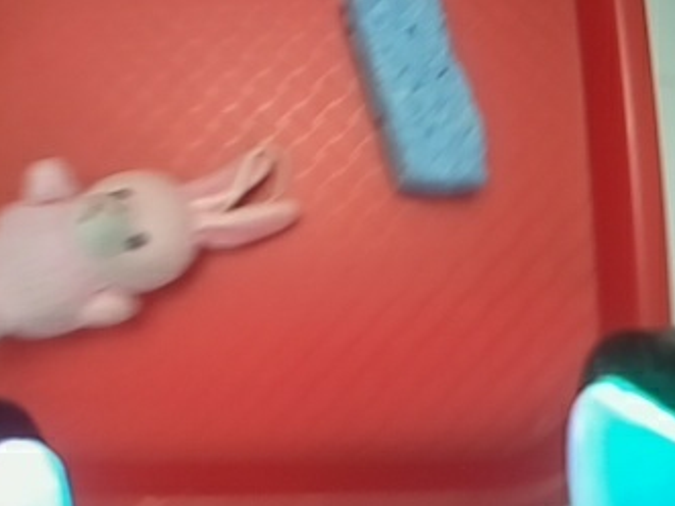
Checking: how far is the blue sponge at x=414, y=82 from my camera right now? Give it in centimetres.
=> It's roughly 19.4 centimetres from the lens.
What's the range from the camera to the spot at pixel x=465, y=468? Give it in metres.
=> The depth is 0.210 metres.
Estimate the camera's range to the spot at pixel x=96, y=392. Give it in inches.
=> Maybe 8.2 inches.
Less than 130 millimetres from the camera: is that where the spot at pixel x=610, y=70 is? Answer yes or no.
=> no
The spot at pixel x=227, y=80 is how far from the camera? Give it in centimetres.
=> Somewhere near 21.1 centimetres.
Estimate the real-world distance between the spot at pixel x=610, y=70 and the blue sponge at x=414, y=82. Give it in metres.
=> Somewhere around 0.063 metres.
